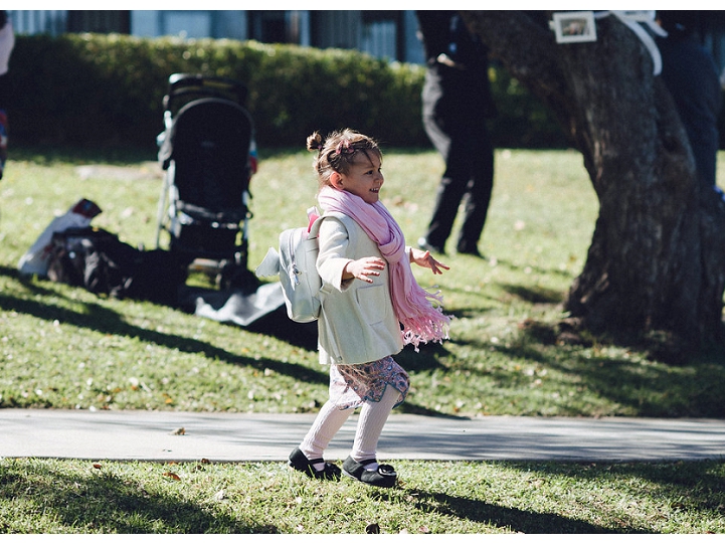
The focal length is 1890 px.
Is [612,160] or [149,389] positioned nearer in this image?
[149,389]

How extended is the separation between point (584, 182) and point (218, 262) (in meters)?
12.4

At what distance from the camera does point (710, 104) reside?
1460 centimetres

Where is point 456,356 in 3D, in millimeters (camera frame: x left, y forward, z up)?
(-646, 13050, -583)

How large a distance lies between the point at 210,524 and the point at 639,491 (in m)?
2.15

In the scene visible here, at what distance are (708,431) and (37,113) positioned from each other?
65.7 ft

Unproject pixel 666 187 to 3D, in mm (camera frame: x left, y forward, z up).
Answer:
(-2108, 13119, 586)

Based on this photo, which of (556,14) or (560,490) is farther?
(556,14)

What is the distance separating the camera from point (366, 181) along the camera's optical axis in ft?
24.6

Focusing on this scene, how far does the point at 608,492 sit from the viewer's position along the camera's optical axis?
26.6ft

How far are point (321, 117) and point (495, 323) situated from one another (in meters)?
17.1

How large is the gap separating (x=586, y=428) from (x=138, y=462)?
350 centimetres

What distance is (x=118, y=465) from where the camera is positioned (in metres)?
8.13

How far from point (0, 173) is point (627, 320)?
520 cm

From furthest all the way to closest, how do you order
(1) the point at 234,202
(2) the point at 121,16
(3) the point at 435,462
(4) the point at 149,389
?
1. (2) the point at 121,16
2. (1) the point at 234,202
3. (4) the point at 149,389
4. (3) the point at 435,462

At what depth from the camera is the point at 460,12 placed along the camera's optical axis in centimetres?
1385

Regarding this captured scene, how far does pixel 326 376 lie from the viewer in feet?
39.4

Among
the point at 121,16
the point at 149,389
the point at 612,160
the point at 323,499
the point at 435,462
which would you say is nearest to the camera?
the point at 323,499

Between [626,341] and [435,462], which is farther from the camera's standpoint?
[626,341]

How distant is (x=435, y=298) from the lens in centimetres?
827

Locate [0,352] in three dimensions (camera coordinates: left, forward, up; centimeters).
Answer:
(225, 1171, -50)

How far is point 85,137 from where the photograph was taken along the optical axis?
3017cm

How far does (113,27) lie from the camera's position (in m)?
37.9
